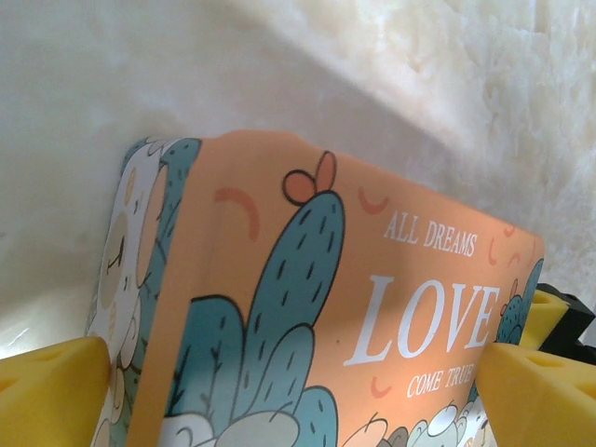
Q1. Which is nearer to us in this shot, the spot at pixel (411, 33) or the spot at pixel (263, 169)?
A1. Going with the spot at pixel (263, 169).

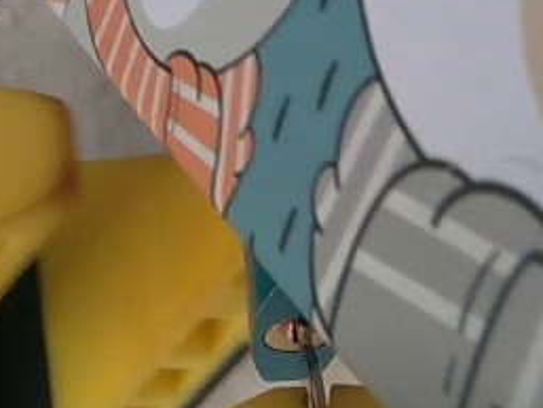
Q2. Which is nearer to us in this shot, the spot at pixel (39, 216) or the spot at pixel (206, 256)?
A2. Going with the spot at pixel (39, 216).

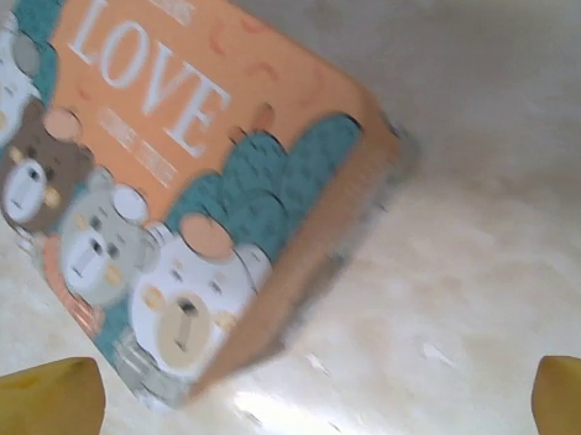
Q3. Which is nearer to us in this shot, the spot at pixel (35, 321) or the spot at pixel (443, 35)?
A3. Going with the spot at pixel (443, 35).

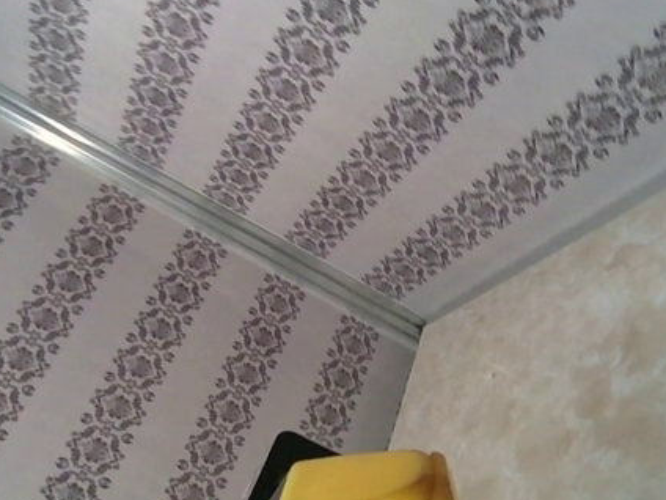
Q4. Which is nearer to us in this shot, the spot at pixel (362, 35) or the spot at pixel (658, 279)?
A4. Going with the spot at pixel (658, 279).

